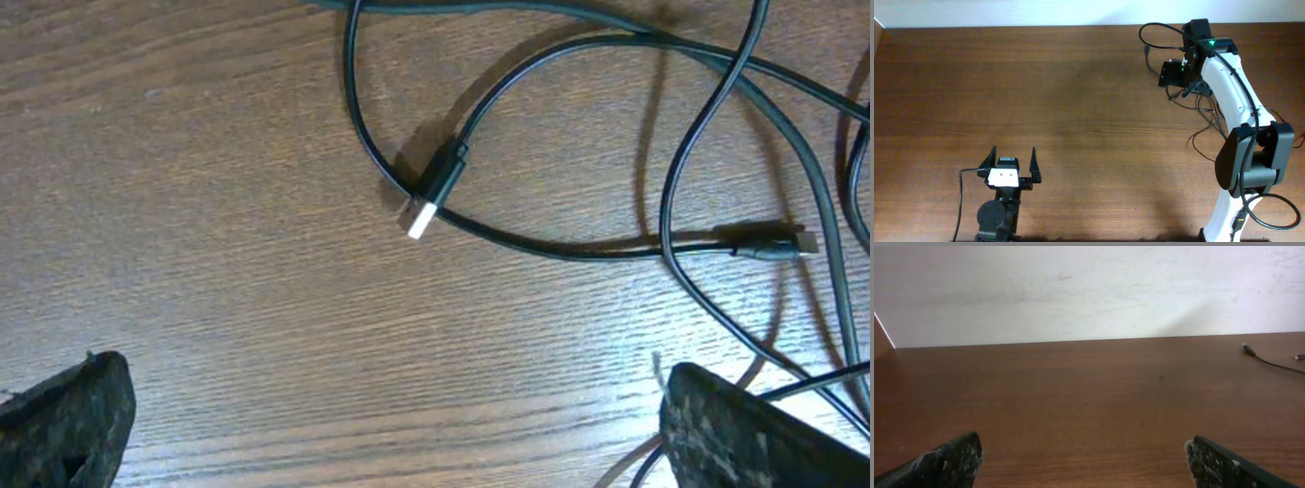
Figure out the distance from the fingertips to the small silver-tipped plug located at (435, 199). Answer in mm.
97 mm in a straight line.
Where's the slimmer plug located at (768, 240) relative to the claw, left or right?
Pretty sure it's right.
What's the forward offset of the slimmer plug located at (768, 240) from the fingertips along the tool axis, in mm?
93 mm in the pointing direction.
